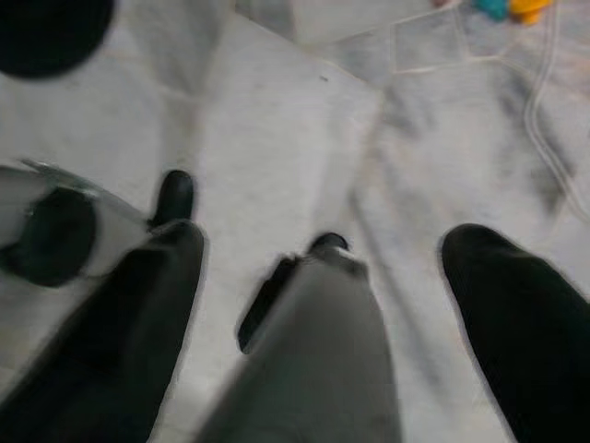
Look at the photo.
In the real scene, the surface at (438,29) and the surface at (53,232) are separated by 59.5 cm, point to point.
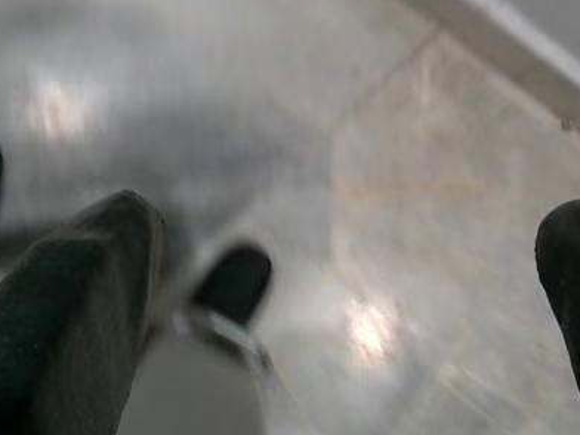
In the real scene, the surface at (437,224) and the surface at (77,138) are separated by 38.4 cm, point to point.
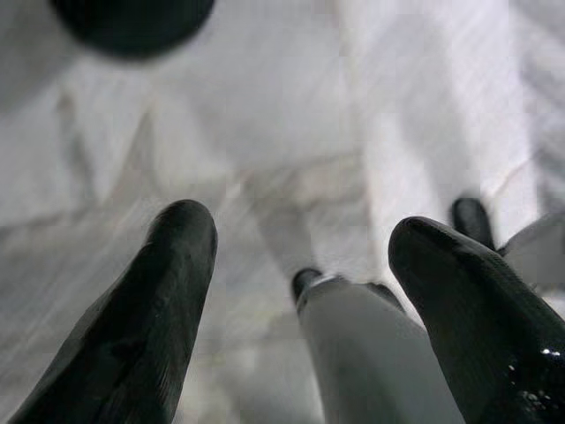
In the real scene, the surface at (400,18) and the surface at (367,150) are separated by 23.3 cm, point to point.
